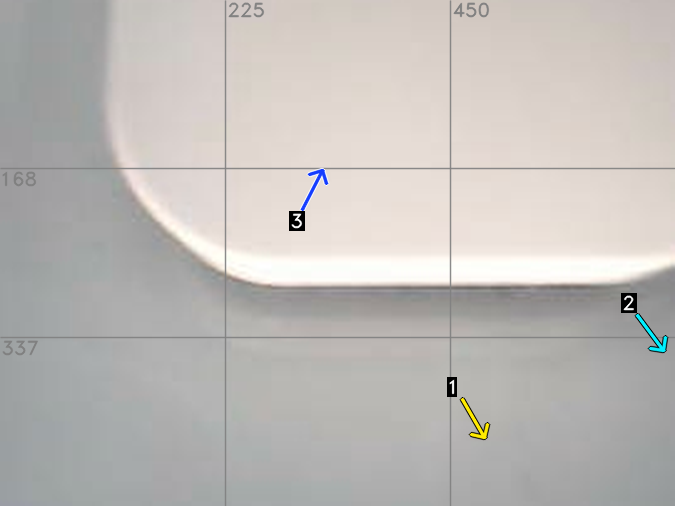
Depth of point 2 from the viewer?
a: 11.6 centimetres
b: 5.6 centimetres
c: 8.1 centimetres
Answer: a
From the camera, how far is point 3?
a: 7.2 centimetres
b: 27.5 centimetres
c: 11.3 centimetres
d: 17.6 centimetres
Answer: c
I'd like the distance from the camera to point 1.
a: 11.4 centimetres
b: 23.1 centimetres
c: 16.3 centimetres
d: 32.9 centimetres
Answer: a
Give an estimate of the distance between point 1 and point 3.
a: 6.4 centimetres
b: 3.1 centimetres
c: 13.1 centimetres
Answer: b
